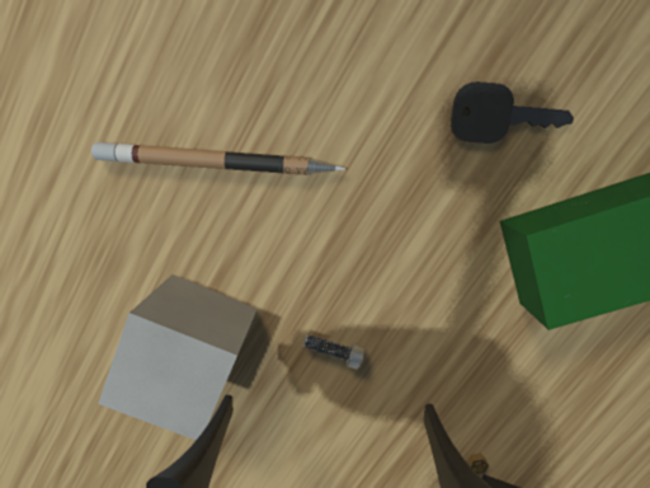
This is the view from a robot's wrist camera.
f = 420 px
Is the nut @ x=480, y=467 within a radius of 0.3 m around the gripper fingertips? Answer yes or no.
Yes.
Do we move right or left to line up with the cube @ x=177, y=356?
Left.
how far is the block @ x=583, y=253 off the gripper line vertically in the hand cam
Up: 0.061 m.
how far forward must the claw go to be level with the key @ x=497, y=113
0.052 m.
